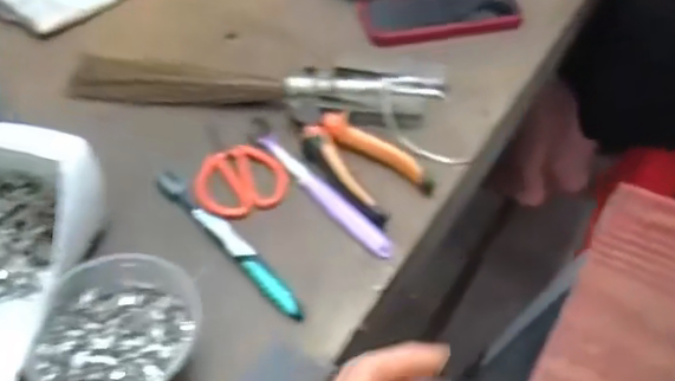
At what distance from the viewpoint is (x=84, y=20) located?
29.73 inches

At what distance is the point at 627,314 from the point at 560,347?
0.06m

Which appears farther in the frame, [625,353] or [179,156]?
[179,156]

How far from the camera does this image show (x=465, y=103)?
63.9 centimetres

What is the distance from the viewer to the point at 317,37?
73.5 centimetres

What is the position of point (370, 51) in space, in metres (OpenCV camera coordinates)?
(0.034, -0.140, 0.716)

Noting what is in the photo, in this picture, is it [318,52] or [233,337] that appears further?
[318,52]

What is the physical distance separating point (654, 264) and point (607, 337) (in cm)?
8.7

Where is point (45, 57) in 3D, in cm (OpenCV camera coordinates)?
(-28.5, -13.0, 70.3)

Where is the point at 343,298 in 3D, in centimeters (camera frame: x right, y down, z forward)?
(0.4, 7.9, 51.5)

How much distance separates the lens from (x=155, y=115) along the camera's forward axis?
63.3cm

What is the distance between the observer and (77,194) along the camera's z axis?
0.50 meters

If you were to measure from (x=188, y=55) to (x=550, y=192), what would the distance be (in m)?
0.78

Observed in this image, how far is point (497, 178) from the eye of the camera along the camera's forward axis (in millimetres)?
1242

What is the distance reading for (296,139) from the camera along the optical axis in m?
0.61

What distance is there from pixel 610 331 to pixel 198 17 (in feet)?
1.69

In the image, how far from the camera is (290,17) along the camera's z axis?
0.76 metres

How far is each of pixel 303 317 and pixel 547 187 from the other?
863 millimetres

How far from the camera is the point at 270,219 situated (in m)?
0.57

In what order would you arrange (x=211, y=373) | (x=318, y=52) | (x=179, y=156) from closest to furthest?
(x=211, y=373)
(x=179, y=156)
(x=318, y=52)

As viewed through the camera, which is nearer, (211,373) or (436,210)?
(211,373)

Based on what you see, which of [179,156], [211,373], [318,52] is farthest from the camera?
[318,52]

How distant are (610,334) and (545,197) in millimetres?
758
